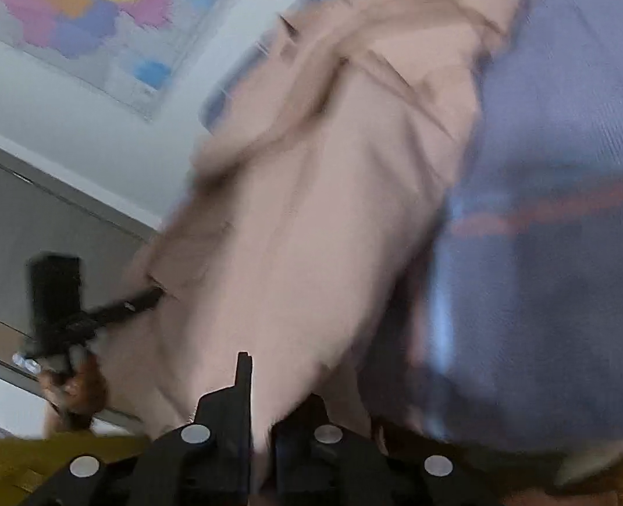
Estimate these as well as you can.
<question>distance from point <60, 304> to point <23, 83> in inches? Round it.</question>
<answer>about 39 inches</answer>
<question>i need the depth for point <25, 306>
Answer in inches. Round it.</question>
<answer>about 51 inches</answer>
<question>how far between point <227, 484> and point <25, 306>
Answer in inches. Round it.</question>
<answer>about 71 inches</answer>
<question>Distance of point <53, 32> from the lens in inches? Round it.</question>
<answer>about 23 inches</answer>
<question>How far off is point <23, 83> from whoever took this picture in inches? Round it.</question>
<answer>about 32 inches</answer>
<question>Which one is closer up, point <170, 164> or point <101, 501>?</question>
<answer>point <101, 501></answer>
